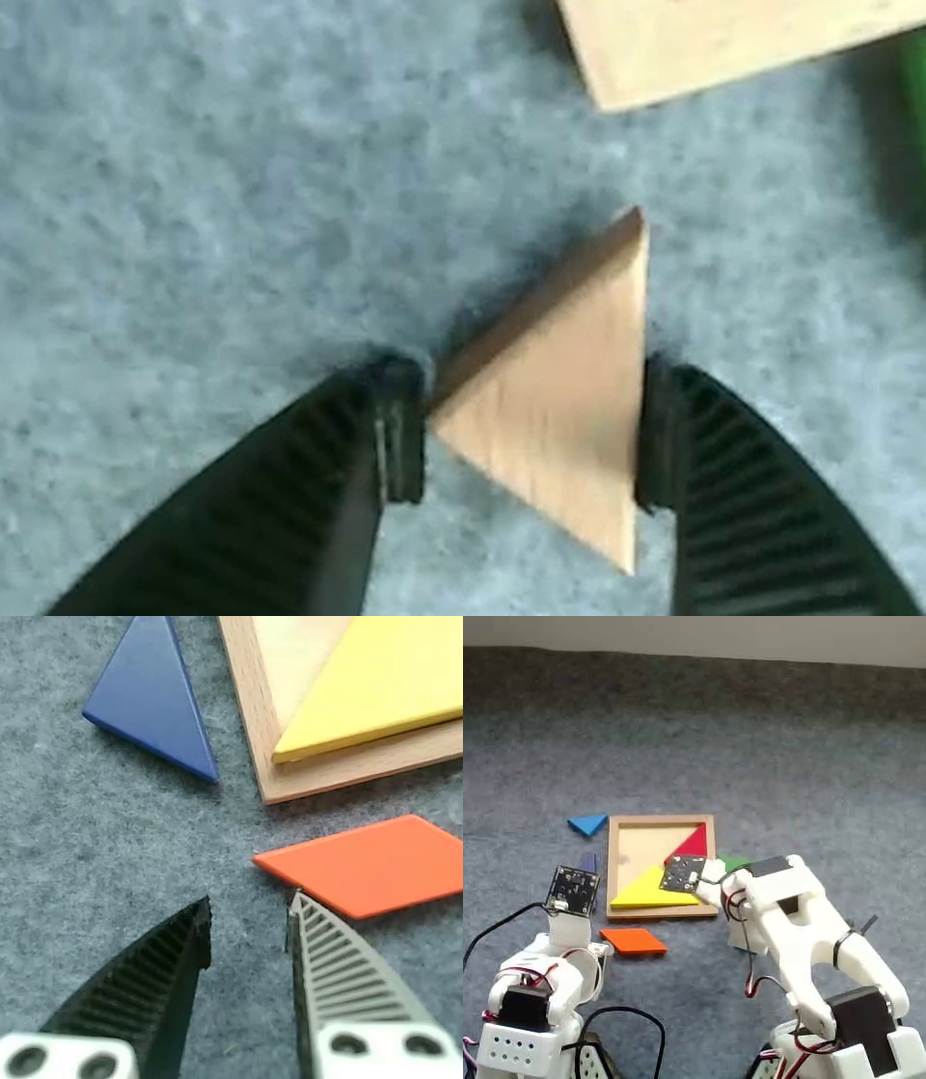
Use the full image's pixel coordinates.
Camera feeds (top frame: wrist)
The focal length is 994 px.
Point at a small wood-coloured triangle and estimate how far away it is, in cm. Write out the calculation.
Location: (544, 389)
Endpoints: (437, 381), (643, 391)
Span in pixels = sqrt((643 - 437)^2 + (391 - 381)^2) = 206 px
Physical span: about 2.3 cm
Distance from the camera = focal length * physical span / span in pixels = 994 * 2.3 / 206 = 11.1 cm
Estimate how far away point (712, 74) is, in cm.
8.5
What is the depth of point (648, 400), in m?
0.109
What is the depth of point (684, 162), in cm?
9.8
